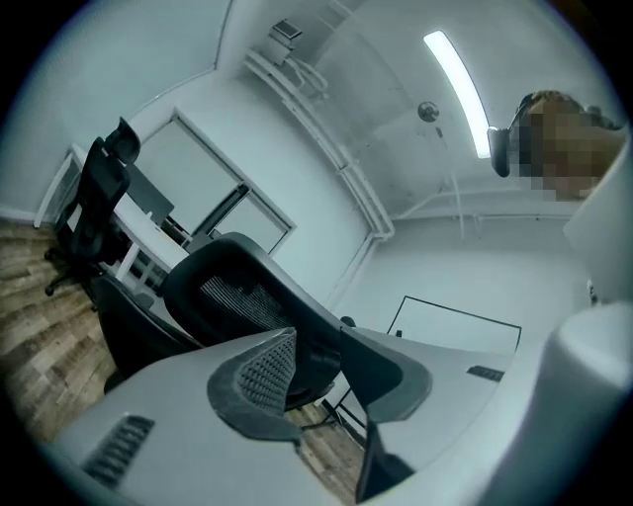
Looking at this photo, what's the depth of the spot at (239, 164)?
1.37 m
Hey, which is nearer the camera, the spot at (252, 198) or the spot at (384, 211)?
The spot at (252, 198)
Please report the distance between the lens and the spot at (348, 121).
1.71 m
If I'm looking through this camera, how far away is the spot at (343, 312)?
2.11 m
